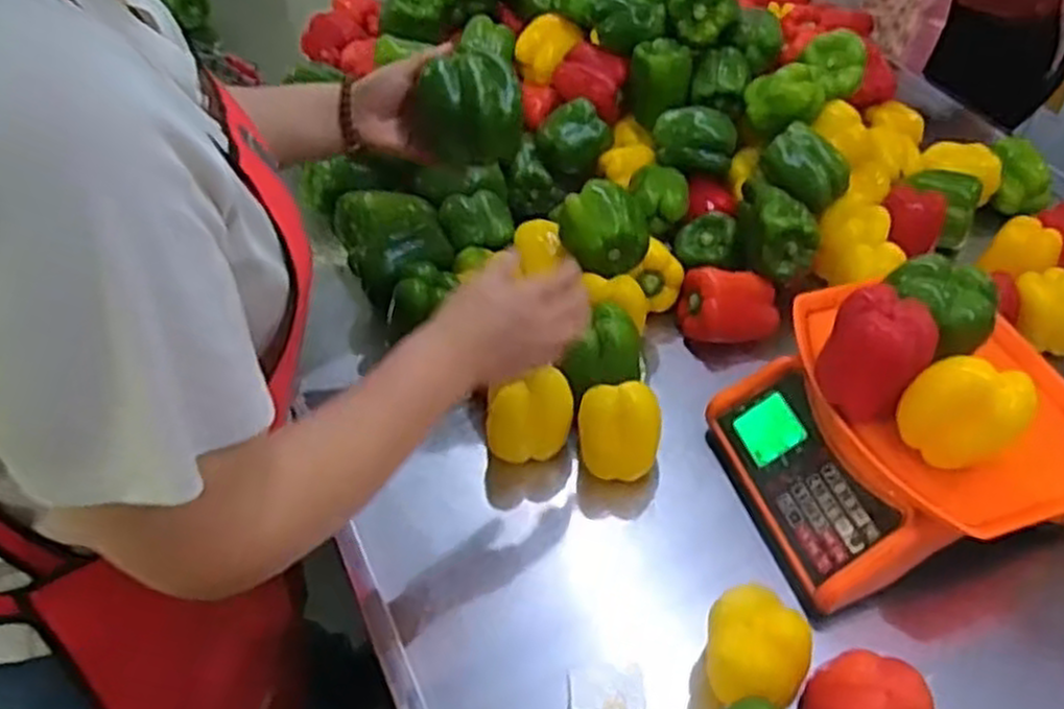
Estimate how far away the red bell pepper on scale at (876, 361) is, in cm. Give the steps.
Edge pixels: (916, 299), (834, 409)
Real size ≈ 11.4 cm
Size in the image = √((916 - 834)² + (409 - 299)²) = 137 px
Focal length ≈ 810 px
Depth = focal length × real size / size in the image = 810 × 11.4 / 137 = 67.4 cm
